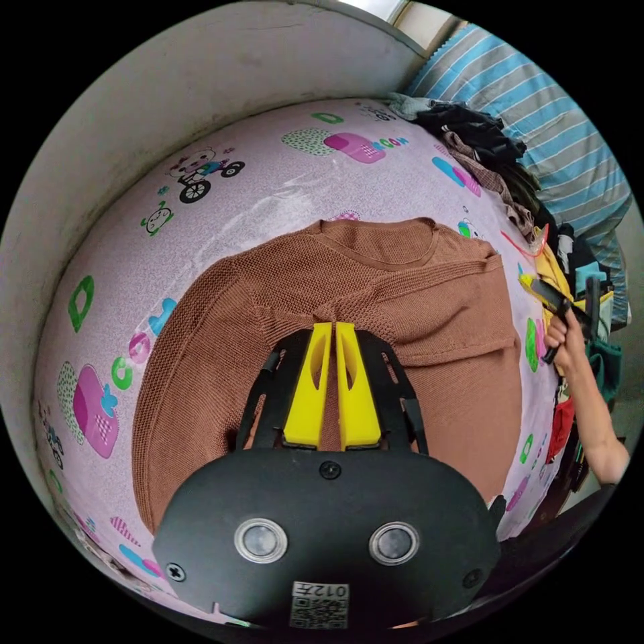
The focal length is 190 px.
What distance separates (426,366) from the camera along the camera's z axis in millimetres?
228

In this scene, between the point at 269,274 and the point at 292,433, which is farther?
the point at 269,274

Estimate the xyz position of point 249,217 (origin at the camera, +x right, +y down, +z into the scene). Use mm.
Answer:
(-104, -153, 222)

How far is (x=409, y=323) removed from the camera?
0.21 meters

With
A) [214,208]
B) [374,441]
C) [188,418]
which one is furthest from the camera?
[214,208]

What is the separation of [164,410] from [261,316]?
163 millimetres

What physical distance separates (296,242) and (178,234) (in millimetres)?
176

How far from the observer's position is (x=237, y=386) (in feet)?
0.58

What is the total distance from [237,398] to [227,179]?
32.9 centimetres

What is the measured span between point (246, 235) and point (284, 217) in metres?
0.06

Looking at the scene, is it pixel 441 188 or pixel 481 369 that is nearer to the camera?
pixel 481 369

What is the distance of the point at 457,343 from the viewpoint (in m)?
0.24

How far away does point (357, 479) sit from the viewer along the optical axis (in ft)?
0.15

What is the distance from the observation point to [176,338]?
0.569 feet

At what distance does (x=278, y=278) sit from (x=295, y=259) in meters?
0.03

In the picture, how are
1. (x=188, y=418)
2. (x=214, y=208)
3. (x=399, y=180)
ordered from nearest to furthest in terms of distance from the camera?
(x=188, y=418)
(x=214, y=208)
(x=399, y=180)

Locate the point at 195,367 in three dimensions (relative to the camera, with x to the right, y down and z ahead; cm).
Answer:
(-14.1, 4.2, 17.6)

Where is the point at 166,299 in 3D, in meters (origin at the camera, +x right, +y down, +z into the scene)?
(-0.196, -0.036, 0.184)

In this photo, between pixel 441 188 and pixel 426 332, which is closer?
pixel 426 332

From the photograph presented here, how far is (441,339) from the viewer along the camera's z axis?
23.8cm

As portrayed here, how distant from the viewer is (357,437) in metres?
0.06

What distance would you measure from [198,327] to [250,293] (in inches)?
2.78

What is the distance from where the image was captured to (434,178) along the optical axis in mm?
340
